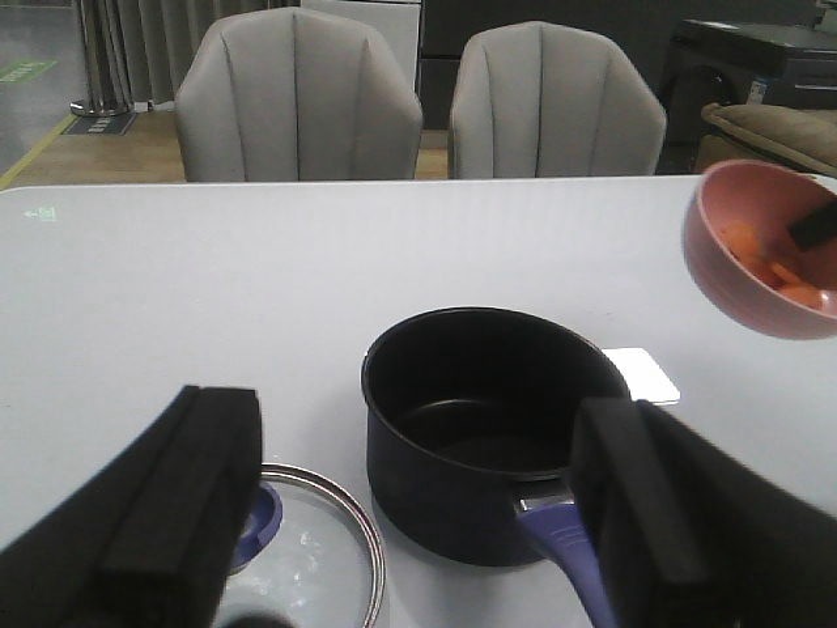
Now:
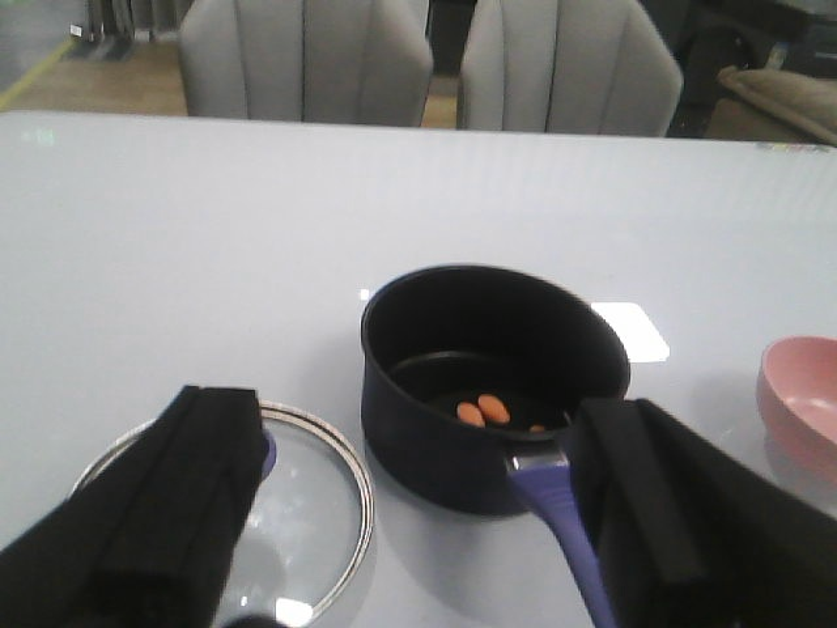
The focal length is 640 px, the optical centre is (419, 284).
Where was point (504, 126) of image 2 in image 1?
[495, 174]
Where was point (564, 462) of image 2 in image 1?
[574, 506]
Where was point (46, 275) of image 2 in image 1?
[48, 346]
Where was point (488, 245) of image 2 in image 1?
[486, 290]
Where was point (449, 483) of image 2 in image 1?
[459, 535]
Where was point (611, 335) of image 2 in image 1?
[611, 368]
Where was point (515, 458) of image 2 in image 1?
[523, 500]
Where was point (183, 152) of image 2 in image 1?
[182, 217]
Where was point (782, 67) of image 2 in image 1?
[763, 101]
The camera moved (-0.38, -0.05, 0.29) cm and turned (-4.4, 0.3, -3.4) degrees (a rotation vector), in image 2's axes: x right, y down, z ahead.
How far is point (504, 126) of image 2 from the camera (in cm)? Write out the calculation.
Match in image 1: (495, 174)
Lens distortion: small
With the camera's turn undone = (495, 174) rotated by (4.4, -0.3, 3.4) degrees = (501, 127)
Shift in x = 501 − 504 = -3 px, too small to triangulate
Depth ≈ 138.1 cm
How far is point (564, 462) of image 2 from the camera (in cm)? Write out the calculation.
Match in image 1: (574, 506)
Lens distortion: small
With the camera's turn undone = (574, 506) rotated by (4.4, -0.3, 3.4) degrees = (555, 460)
Shift in x = 555 − 564 = -9 px, too small to triangulate
Depth ≈ 33.8 cm
